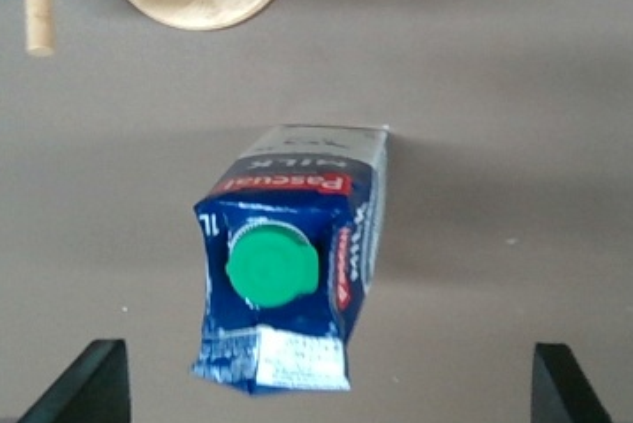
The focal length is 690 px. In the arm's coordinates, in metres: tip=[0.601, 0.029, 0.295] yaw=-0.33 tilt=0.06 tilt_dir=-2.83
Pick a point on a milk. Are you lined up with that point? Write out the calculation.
Milk: pixel (289, 266)
Where the gripper would land: (364, 227)
Offset right in the image ≈ -0.027 m
Offset up in the image ≈ -0.005 m
Image right, in the arm's axes = (cos(yaw), sin(yaw)) = (cos(-0.33), sin(-0.33)) = (0.946, -0.324)
Image up, in the arm's axes = (-sin(yaw), cos(yaw)) = (0.324, 0.946)
Move = offset right × image right + offset up × image up = -0.027 × (0.946, -0.324) + (-0.005) × (0.324, 0.946) = (-0.027, 0.004) m
Goal = tip + move = (0.601, 0.029) + (-0.027, 0.004) = (0.574, 0.033) m
Length of the move = √((-0.027)² + 0.004²) = 0.027 m
Lined up (within 0.02 m)? 0.027 ≥ 0.02, so no
